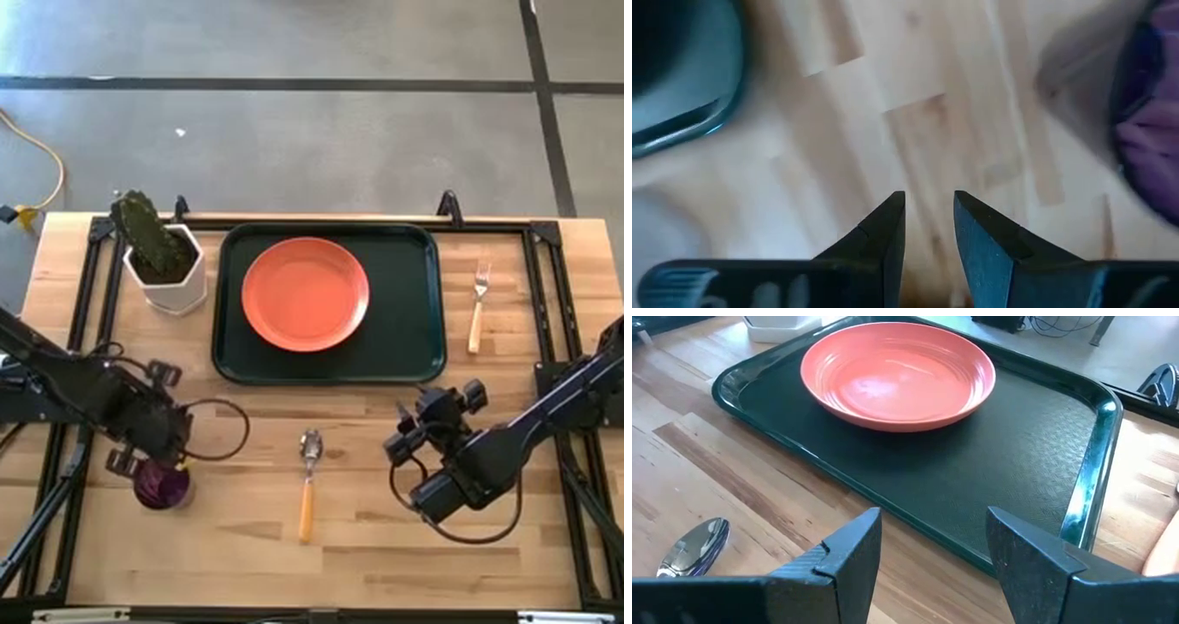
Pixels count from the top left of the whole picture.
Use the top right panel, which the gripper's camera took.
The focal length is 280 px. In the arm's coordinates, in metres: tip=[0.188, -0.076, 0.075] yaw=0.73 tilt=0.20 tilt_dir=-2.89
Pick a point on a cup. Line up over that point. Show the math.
Cup: at (1149, 128)
Spot straight below the gripper: (945, 150)
Error right in the picture: about 0.124 m
Error up in the picture: about 0.019 m
Picture right, in the arm's axes = (cos(yaw), sin(yaw)) = (cos(0.73), sin(0.73)) = (0.745, 0.667)
Picture up, in the arm's axes = (-sin(yaw), cos(yaw)) = (-0.667, 0.745)
Move = error right * picture right + error up * picture up = 0.124 * (0.745, 0.667) + 0.019 * (-0.667, 0.745) = (0.080, 0.097) m
Goal = tip + move = (0.188, -0.076) + (0.080, 0.097) = (0.268, 0.021) m
Distance to move = sqrt(0.080^2 + 0.097^2) = 0.126 m
Lined up to begin with (within 0.02 m)? 0.126 >= 0.02, so no
